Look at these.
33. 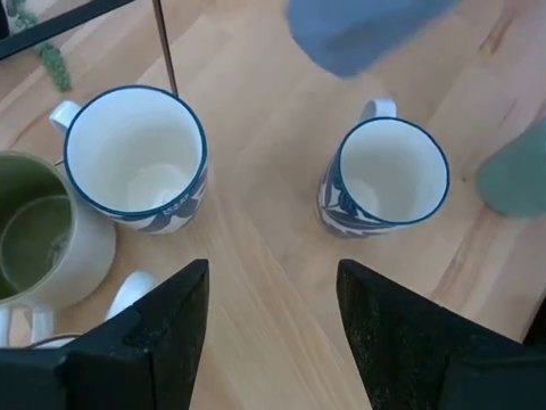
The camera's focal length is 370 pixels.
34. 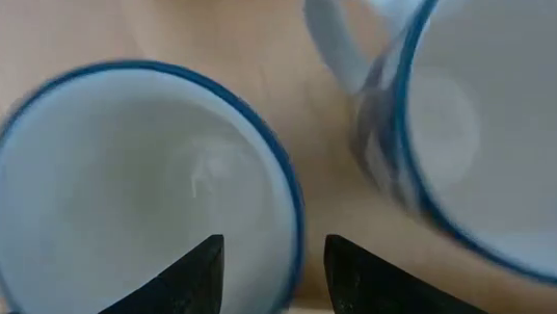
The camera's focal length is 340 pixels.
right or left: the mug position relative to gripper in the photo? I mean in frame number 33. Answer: left
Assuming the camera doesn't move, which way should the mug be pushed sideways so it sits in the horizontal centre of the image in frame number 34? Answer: left
